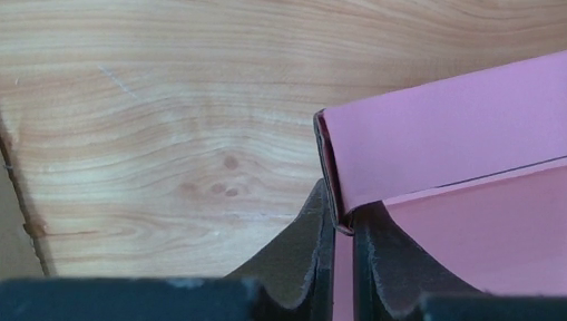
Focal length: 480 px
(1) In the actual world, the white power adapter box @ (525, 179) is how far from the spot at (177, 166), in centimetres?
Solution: no white power adapter box visible
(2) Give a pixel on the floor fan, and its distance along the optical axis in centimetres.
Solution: can't see any floor fan
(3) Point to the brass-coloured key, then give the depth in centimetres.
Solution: brass-coloured key not visible
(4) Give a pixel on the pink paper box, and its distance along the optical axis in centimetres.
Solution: (559, 100), 9.6 cm
